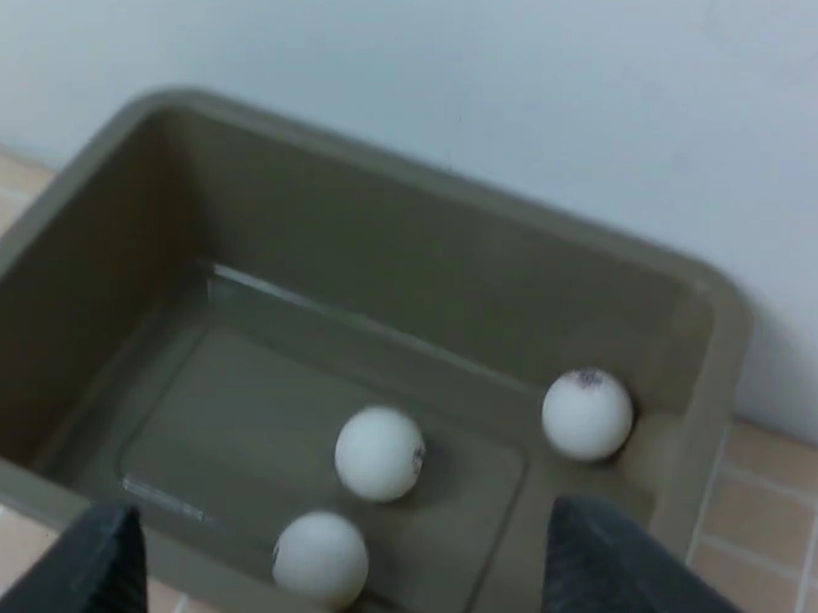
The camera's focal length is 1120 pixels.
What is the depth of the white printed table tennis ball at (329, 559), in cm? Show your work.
Real size ≈ 3.9 cm
Edge pixels: (280, 537), (366, 577)
Size in pixels = √((366 − 280)² + (577 − 537)²) = 95 px
Distance from the camera = focal length × real size / size in pixels = 1120 × 3.9 / 95 = 46.0 cm
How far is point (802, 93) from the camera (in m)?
0.416
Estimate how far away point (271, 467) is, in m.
0.521
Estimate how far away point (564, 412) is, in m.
0.508
